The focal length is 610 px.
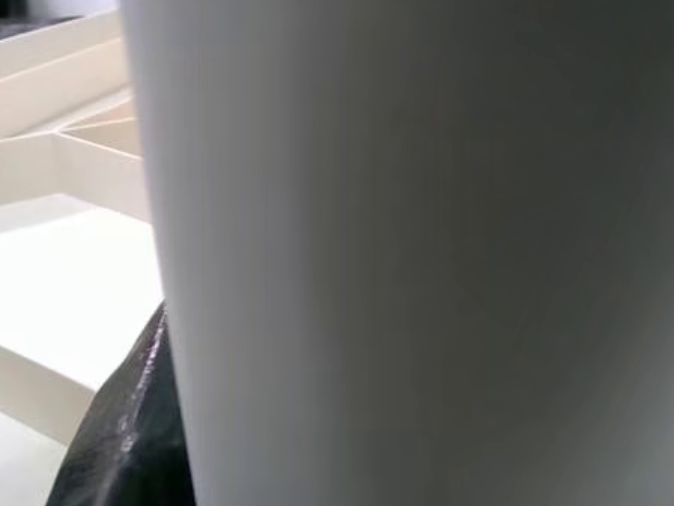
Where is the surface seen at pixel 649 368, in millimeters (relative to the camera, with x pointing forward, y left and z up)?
(55, -27, -10)

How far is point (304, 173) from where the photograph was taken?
0.045 m

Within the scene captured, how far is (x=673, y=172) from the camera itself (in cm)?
4.5

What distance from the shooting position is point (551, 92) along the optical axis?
0.041 m

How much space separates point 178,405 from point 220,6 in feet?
0.134

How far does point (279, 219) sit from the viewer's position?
0.048 meters

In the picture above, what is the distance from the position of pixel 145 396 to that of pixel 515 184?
0.042m

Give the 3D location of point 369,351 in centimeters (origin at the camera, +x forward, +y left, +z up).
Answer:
(5.2, -0.3, -0.8)

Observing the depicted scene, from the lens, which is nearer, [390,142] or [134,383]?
[390,142]

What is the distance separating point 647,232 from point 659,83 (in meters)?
0.012

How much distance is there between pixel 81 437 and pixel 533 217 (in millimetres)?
49

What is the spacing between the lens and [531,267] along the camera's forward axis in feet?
0.156

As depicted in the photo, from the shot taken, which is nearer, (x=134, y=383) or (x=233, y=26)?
(x=233, y=26)

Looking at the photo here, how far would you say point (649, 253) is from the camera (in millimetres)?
48

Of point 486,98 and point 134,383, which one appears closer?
point 486,98

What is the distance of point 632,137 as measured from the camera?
4.3cm

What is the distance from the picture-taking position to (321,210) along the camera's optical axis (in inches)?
1.82

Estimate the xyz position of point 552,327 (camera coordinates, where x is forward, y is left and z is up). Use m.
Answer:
(0.050, -0.017, -0.006)

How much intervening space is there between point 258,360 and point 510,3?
1.42 inches

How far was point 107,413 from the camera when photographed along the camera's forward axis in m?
0.062
